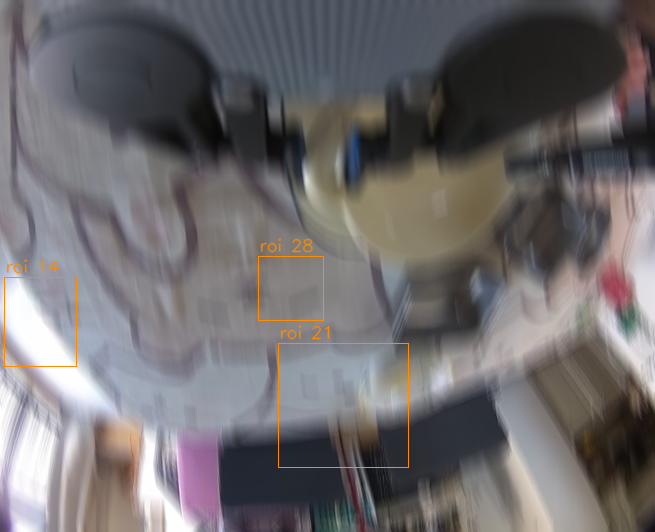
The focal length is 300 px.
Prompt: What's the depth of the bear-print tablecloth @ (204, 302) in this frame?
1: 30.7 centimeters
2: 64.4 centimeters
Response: 1: 30.7 centimeters

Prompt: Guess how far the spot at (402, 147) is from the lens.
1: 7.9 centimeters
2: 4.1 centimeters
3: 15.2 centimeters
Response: 1: 7.9 centimeters

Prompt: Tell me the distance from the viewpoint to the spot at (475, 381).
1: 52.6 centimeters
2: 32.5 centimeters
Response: 1: 52.6 centimeters

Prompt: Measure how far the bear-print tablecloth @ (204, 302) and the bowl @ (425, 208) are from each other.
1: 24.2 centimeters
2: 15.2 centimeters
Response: 1: 24.2 centimeters

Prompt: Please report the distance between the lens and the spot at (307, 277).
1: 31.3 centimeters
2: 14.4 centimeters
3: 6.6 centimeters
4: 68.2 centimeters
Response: 1: 31.3 centimeters

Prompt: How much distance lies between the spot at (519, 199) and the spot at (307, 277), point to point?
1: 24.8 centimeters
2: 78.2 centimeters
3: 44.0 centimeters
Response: 1: 24.8 centimeters

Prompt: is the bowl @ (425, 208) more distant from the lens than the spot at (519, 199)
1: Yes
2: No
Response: 2: No

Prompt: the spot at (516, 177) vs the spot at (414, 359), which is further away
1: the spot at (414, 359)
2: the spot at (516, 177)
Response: 1: the spot at (414, 359)

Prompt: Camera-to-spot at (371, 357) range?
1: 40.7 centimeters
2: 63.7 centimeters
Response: 1: 40.7 centimeters

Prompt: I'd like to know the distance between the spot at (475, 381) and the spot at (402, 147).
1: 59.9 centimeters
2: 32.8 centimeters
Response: 1: 59.9 centimeters

